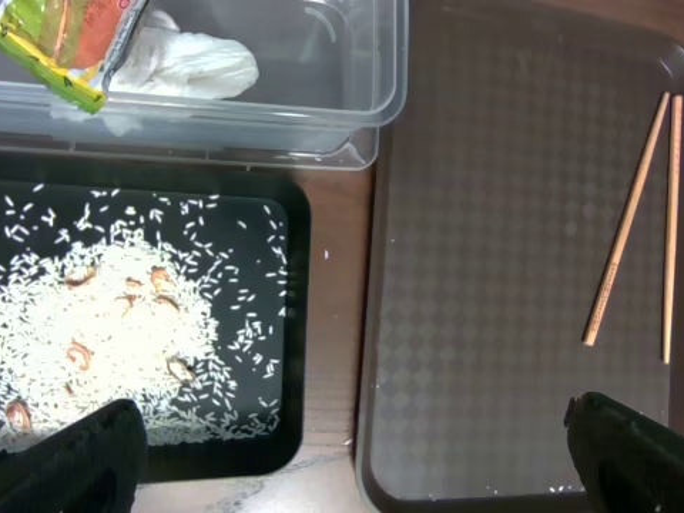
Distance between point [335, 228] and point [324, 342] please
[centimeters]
8.3 cm.
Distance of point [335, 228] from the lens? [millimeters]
341 mm.
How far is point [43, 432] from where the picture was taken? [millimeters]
290 mm.
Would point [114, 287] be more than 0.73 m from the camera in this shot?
No.
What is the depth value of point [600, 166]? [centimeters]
39.4 cm.
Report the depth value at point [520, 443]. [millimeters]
364 mm.
